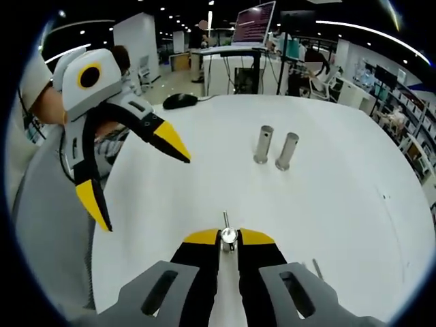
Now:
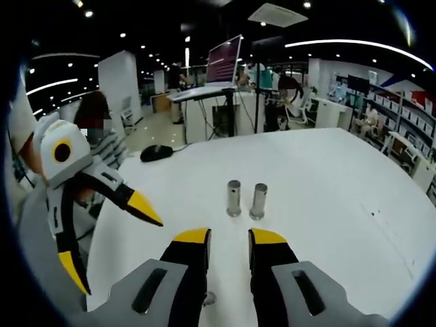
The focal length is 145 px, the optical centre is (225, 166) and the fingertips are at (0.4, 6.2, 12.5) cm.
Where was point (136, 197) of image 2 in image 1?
[165, 127]
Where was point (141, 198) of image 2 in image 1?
[170, 128]
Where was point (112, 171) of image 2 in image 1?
[141, 100]
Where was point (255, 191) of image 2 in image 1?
[287, 140]
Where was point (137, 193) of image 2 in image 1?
[166, 123]
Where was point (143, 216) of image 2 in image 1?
[169, 150]
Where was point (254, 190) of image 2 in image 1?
[285, 139]
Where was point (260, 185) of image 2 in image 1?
[292, 134]
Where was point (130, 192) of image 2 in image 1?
[159, 121]
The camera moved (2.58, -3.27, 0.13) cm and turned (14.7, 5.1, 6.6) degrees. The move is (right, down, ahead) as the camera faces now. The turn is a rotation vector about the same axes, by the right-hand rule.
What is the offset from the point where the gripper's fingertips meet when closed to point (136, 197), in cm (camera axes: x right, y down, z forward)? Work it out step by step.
In image 1: (165, 127)
Lens distortion: too large to triangulate
Depth ≈ 13.8 cm
Right of the camera ≈ -9.9 cm
Down from the camera ≈ 3.5 cm
From the fingertips = (right, down, depth) − fingertips = (-9.9, 3.5, 13.8) − (0.4, 6.2, 12.5) = (-10.3, -2.7, 1.3) cm
Would closing now pinch that exact spot? no
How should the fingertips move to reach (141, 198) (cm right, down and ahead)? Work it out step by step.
In image 1: (170, 128)
Lens distortion: too large to triangulate
Depth ≈ 14.0 cm
Right of the camera ≈ -9.4 cm
Down from the camera ≈ 3.6 cm
From the fingertips = (right, down, depth) − fingertips = (-9.4, 3.6, 14.0) − (0.4, 6.2, 12.5) = (-9.8, -2.6, 1.5) cm
Would closing now pinch that exact spot? no
